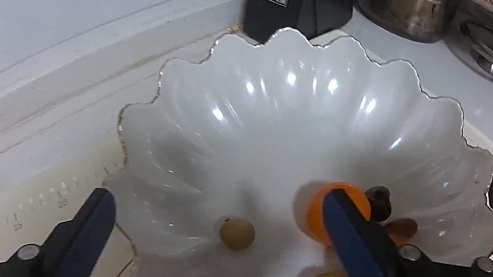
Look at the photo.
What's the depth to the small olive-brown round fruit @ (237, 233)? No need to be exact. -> 0.19 m, roughly.
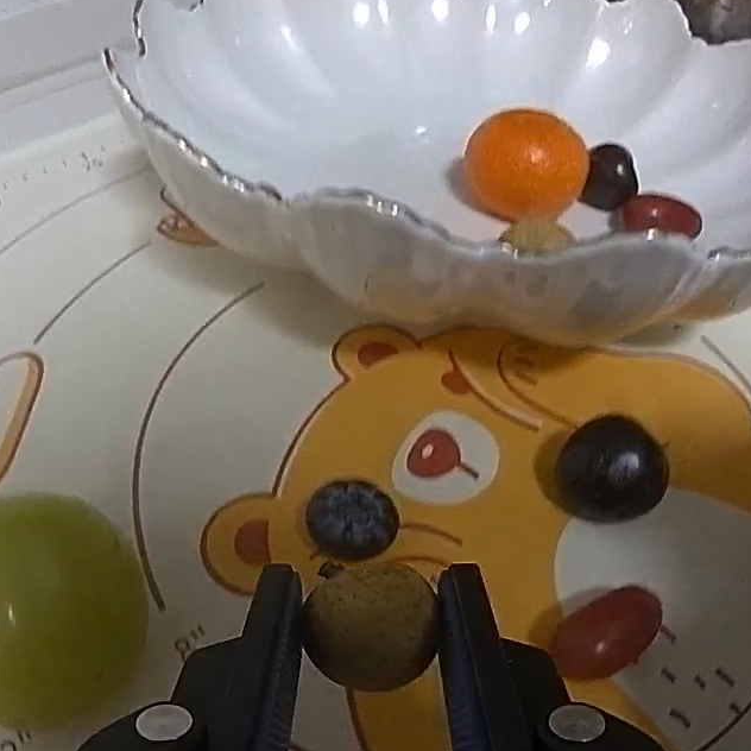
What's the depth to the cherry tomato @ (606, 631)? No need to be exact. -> 0.15 m, roughly.
